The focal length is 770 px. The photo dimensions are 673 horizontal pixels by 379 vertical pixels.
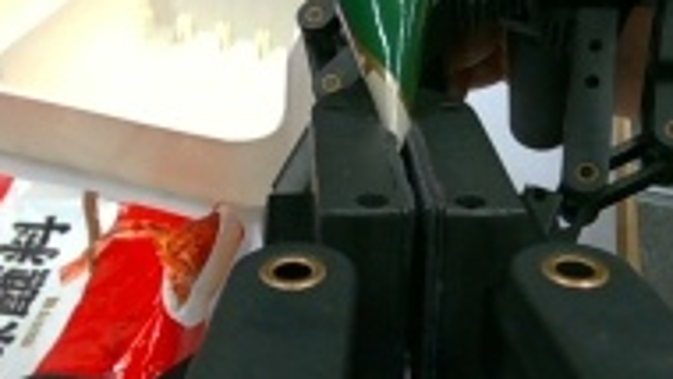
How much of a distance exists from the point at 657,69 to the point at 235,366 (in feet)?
0.478

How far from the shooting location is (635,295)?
7.2 centimetres

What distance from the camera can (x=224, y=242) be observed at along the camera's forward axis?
1.072 ft

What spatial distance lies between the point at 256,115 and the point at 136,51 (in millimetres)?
87

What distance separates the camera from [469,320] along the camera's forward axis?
0.277ft

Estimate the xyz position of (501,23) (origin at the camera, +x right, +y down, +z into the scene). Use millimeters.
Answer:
(46, -46, 213)

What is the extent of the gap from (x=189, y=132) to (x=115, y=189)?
0.231 ft

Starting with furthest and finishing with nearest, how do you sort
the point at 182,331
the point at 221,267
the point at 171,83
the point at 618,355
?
1. the point at 171,83
2. the point at 221,267
3. the point at 182,331
4. the point at 618,355

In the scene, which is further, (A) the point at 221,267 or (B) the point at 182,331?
(A) the point at 221,267

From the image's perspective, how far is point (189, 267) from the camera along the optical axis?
0.304 m

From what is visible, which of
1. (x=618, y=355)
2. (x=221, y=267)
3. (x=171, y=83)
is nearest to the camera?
(x=618, y=355)

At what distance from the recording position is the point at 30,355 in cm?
28.5

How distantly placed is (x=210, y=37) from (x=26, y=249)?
179 millimetres

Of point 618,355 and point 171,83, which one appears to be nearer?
point 618,355

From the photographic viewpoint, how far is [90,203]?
0.345 metres

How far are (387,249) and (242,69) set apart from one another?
37.3cm

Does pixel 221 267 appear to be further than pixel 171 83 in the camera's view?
No

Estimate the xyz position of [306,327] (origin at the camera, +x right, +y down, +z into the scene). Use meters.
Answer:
(-0.003, 0.012, 0.068)

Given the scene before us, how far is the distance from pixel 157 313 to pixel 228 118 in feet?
0.494

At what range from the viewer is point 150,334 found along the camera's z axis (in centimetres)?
27.9

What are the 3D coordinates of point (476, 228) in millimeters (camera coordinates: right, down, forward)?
(15, 4, 82)

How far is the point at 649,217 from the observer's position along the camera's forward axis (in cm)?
124.4

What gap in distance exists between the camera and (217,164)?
33.4cm
